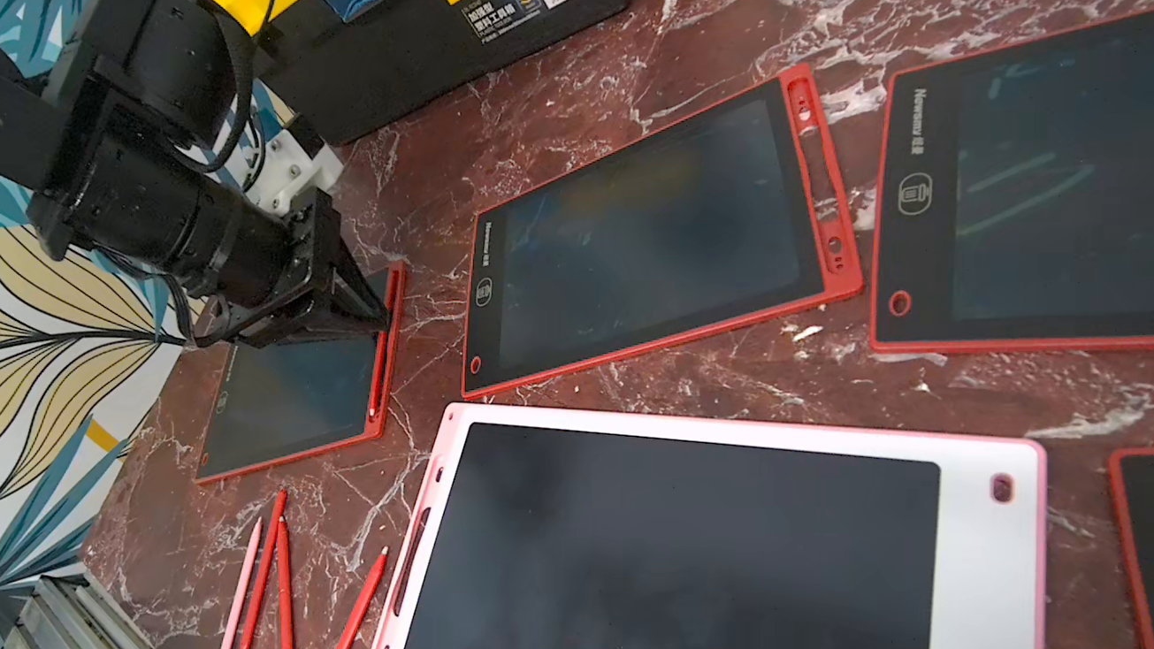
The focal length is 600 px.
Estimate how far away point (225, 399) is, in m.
0.552
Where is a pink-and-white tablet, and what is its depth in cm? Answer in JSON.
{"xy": [665, 584], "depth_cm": 26.5}
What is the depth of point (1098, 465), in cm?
20.3
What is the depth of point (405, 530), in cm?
36.7
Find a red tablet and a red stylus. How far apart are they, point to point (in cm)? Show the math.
Red tablet: pixel (671, 245), depth ≈ 33.4 cm
Red stylus: pixel (364, 599), depth ≈ 36.1 cm
Difference across the image ≈ 26.2 cm
Depth difference = 36.1 − 33.4 = 2.7 cm
Total distance = √(difference across the image² + depth difference²) = √(26.2² + 2.7²) = 26.3 cm
